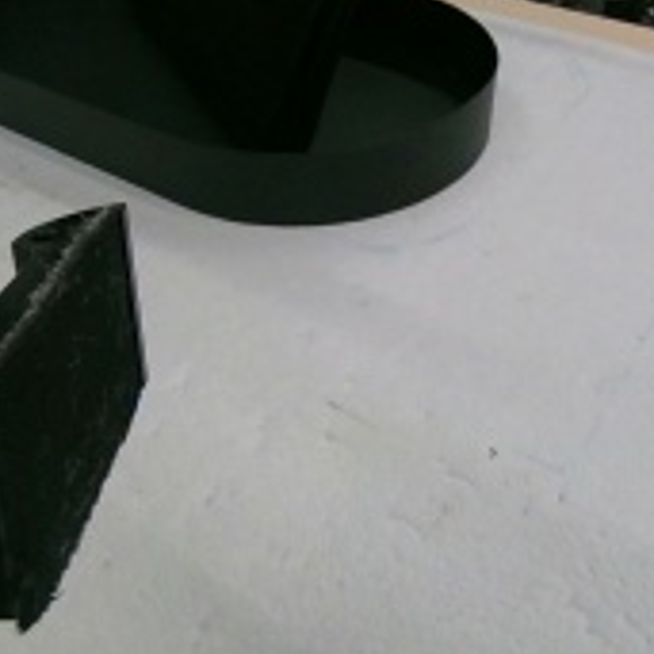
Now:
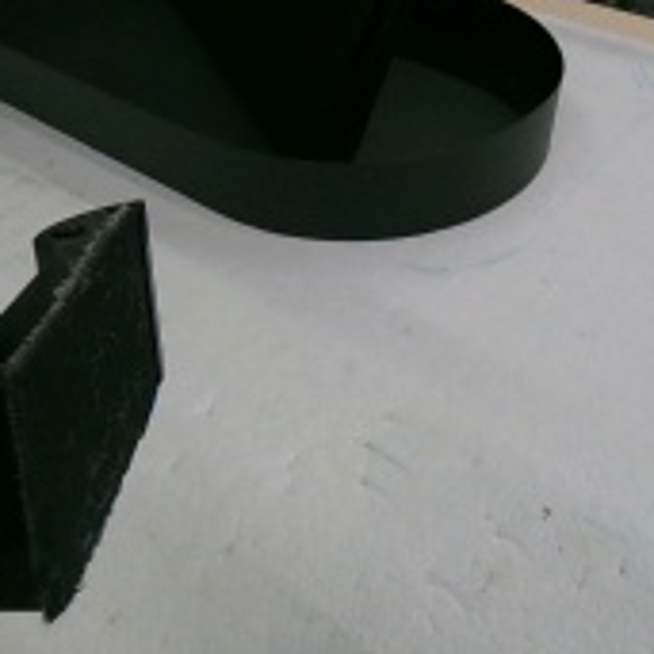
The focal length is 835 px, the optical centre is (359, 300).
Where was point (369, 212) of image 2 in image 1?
[323, 198]
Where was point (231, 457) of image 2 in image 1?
[206, 420]
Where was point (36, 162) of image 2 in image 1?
[8, 167]
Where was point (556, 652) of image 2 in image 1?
[503, 567]
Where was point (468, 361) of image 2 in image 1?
[419, 327]
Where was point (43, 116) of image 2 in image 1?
[12, 124]
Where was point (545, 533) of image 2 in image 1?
[491, 470]
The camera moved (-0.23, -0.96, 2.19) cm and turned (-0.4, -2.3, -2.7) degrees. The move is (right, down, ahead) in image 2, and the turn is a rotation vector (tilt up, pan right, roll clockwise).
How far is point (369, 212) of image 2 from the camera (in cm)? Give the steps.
In image 1: (323, 198)
Lens distortion: small
Corrected for the turn = (323, 198) rotated by (0.4, 2.3, 2.7) degrees = (361, 191)
Parallax in y = 191 - 212 = -21 px
Pixels from centre = 191 - 300 = -109 px
Depth = (focal length * move down - pixels from centre * move ahead) / parallax = (835 * (-0.96) - (-109) * 2.19) / (-21) = (-801.6 - (-238.71)) / (-21) = -562.89 / (-21) = 26.8 cm
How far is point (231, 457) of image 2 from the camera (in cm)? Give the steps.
In image 1: (206, 420)
Lens distortion: small
Corrected for the turn = (206, 420) rotated by (0.4, 2.3, 2.7) degrees = (235, 407)
Parallax in y = 407 - 457 = -50 px
Pixels from centre = 407 - 300 = 107 px
Depth = (focal length * move down - pixels from centre * move ahead) / parallax = (835 * (-0.96) - 107 * 2.19) / (-50) = (-801.6 - 234.33) / (-50) = -1035.93 / (-50) = 20.7 cm
